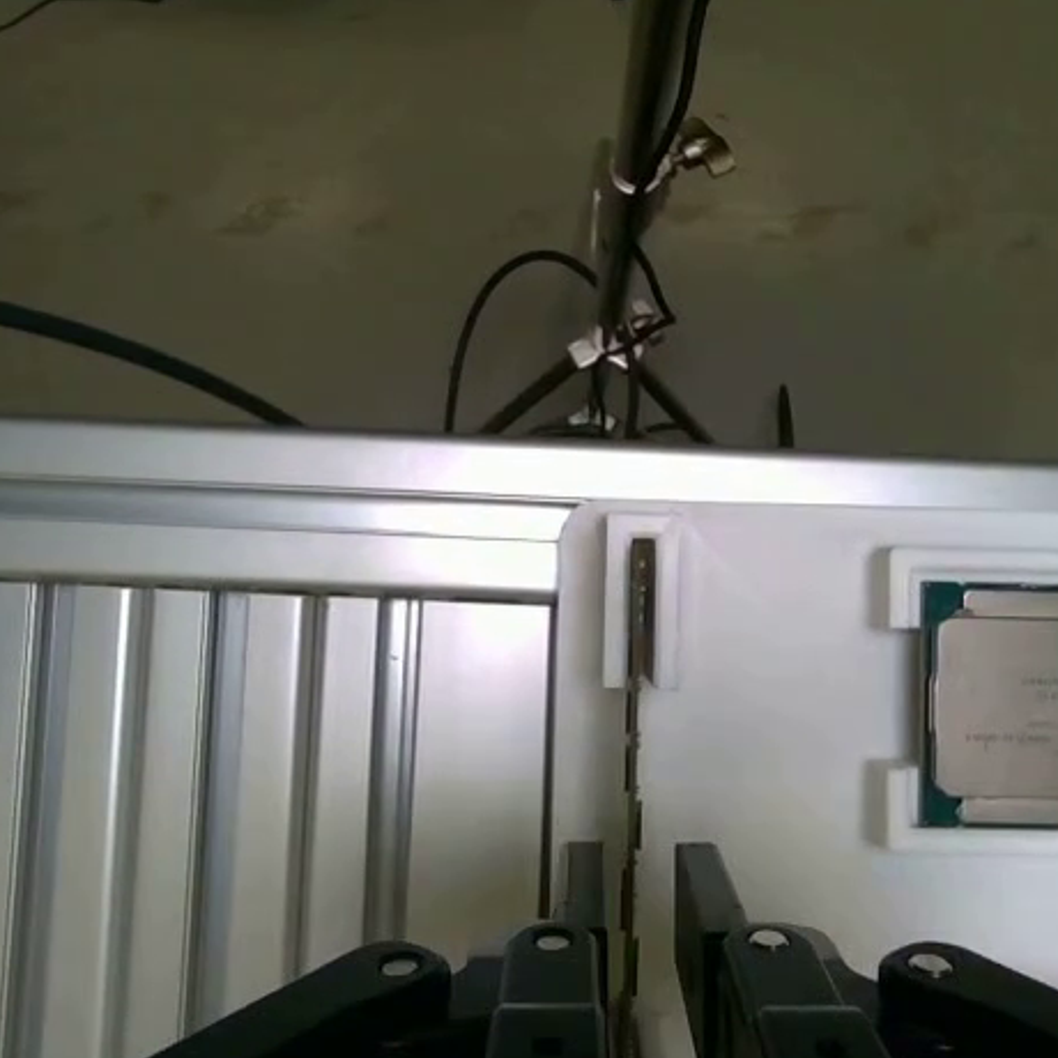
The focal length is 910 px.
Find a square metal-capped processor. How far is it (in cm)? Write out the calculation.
Pixel: (1029, 688)
Endpoints: (1026, 826), (1029, 586)
Size in the image = sqrt((1029 - 1026)**2 + (826 - 586)**2) = 240 px
Physical size ~ 5.0 cm
Depth = focal length * physical size / size in the image = 910 * 5.0 / 240 = 19.0 cm
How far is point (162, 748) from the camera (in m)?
0.207
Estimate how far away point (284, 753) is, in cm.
20.8
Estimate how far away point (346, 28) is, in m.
1.114
